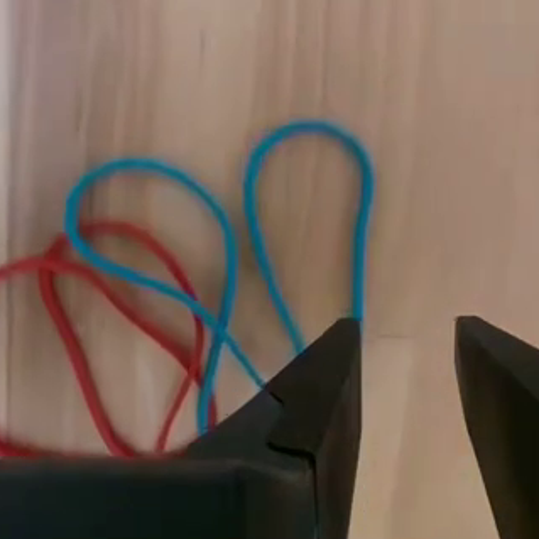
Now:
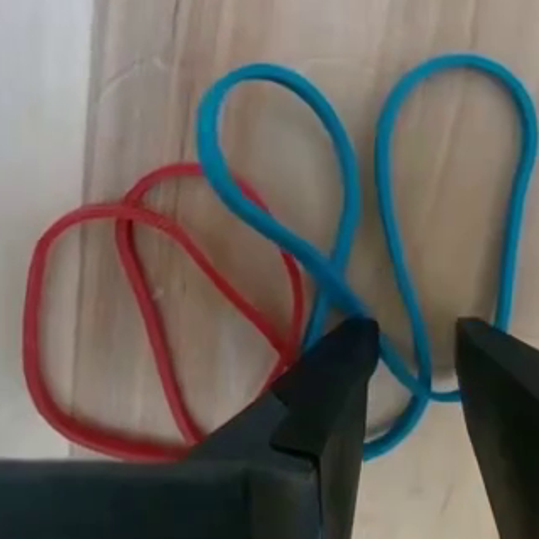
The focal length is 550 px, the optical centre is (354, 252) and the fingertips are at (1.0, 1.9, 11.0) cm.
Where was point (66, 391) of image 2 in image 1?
[1, 417]
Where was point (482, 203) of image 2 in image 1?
[337, 236]
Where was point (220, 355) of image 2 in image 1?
[137, 378]
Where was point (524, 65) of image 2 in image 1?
[361, 124]
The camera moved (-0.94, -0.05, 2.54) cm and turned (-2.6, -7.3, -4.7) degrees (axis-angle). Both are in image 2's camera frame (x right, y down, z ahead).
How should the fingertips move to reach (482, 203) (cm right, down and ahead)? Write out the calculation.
In image 1: (337, 236)
Lens distortion: small
With the camera's turn undone = (337, 236) rotated by (2.6, 7.3, 4.7) degrees = (410, 212)
Parallax in x = 410 − 482 = -72 px
Pixels from centre = 410 − 354 = 56 px
Depth = (focal length × move right − pixels from centre × move ahead) / parallax = (550 × (-0.94) − 56 × 2.54) / (-72) = (-517 − 142.24) / (-72) = -659.24 / (-72) = 9.2 cm
Right of the camera = (x − centre x) × depth / focal length = (482 − 354) × 9.2 / 550 = 2.1 cm
Down from the camera = (y − centre y) × depth / focal length = (203 − 252) × 9.2 / 550 = -0.8 cm
From the fingertips = (right, down, depth) − fingertips = (2.1, -0.8, 9.2) − (1.0, 1.9, 11.0) = (1.1, -2.7, -1.8) cm
Would the fingertips close on that exact spot? no
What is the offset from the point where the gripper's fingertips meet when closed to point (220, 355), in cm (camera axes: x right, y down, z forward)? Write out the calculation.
In image 1: (137, 378)
Lens distortion: small
With the camera's turn undone = (137, 378) rotated by (2.6, 7.3, 4.7) degrees = (208, 333)
Parallax in y = 333 − 355 = -22 px
Pixels from centre = 333 − 252 = 81 px
Depth = (focal length × move down − pixels from centre × move ahead) / parallax = (550 × (-0.05) − 81 × 2.54) / (-22) = (-27.5 − 205.74) / (-22) = -233.24 / (-22) = 10.6 cm
Right of the camera = (x − centre x) × depth / focal length = (220 − 354) × 10.6 / 550 = -2.6 cm
Down from the camera = (y − centre y) × depth / focal length = (355 − 252) × 10.6 / 550 = 2.0 cm
From the fingertips = (right, down, depth) − fingertips = (-2.6, 2.0, 10.6) − (1.0, 1.9, 11.0) = (-3.6, 0.1, -0.4) cm
Would the fingertips close on that exact spot? maybe
